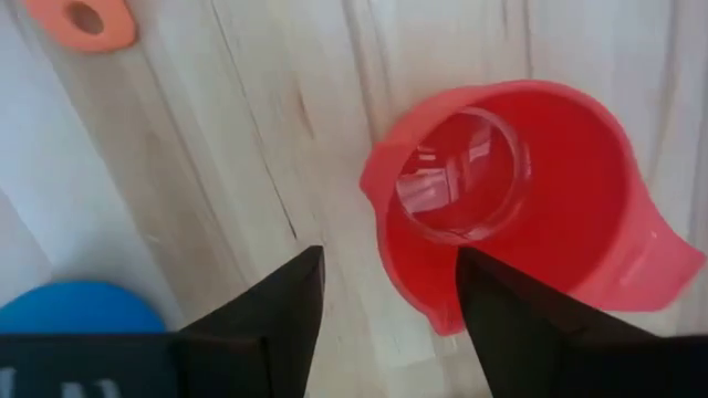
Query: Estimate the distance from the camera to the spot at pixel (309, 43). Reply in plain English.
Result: Looks like 5.5 in.
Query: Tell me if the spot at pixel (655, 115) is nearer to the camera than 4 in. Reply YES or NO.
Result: NO.
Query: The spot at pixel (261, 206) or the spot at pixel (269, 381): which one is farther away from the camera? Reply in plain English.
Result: The spot at pixel (261, 206) sits farther back.
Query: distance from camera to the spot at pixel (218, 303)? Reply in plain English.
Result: About 6.9 in.
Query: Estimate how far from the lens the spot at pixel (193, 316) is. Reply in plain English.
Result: That's 7.0 in.
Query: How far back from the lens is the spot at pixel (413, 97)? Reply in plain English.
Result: 5.9 in, roughly.
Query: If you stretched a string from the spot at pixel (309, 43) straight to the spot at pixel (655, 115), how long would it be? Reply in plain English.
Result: Straight line: 6.2 in.
